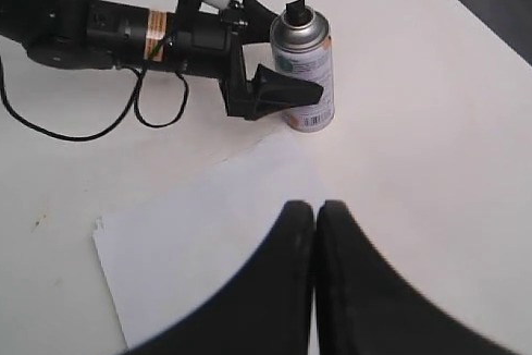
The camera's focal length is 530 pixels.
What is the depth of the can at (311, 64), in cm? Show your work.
Physical span ≈ 5.4 cm
Opposite edges: (277, 70), (331, 61)
Span in pixels = √((331 − 277)² + (70 − 61)²) = 55 px
Depth = focal length × physical span ÷ span in pixels = 530 × 5.4 ÷ 55 = 52.0 cm
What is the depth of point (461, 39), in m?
0.653
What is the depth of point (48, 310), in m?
0.501
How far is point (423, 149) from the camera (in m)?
0.567
